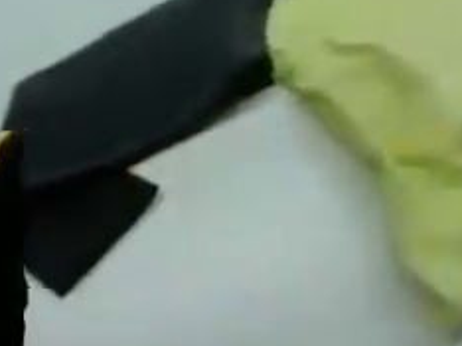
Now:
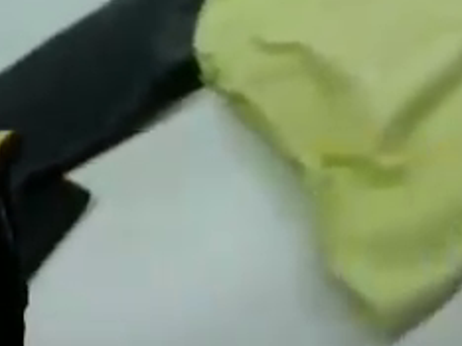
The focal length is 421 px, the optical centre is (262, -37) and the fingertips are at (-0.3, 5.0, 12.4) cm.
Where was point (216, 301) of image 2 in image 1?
[286, 298]
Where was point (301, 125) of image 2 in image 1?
[376, 124]
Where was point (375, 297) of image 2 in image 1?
[454, 294]
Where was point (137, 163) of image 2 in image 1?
[204, 158]
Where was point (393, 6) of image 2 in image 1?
[459, 11]
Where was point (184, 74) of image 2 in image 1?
[258, 70]
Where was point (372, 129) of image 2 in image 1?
[449, 129]
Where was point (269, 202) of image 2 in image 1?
[341, 200]
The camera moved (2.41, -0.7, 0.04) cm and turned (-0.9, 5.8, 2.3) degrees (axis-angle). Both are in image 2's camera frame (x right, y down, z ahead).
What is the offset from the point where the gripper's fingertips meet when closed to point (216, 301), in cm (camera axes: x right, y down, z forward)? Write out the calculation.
In image 1: (286, 298)
Lens distortion: too large to triangulate
Depth ≈ 15.1 cm
Right of the camera ≈ -2.2 cm
Down from the camera ≈ 16.0 cm
Offset = (right, down, depth) − fingertips = (-2.2, 16.0, 15.1) − (-0.3, 5.0, 12.4) = (-1.9, 11.0, 2.7) cm
Between the fingers? no
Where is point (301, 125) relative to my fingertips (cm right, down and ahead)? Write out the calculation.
In image 1: (376, 124)
Lens distortion: too large to triangulate
Depth ≈ 24.5 cm
Right of the camera ≈ 2.4 cm
Down from the camera ≈ 10.0 cm
Offset = (right, down, depth) − fingertips = (2.4, 10.0, 24.5) − (-0.3, 5.0, 12.4) = (2.7, 5.0, 12.1) cm
Between the fingers? no
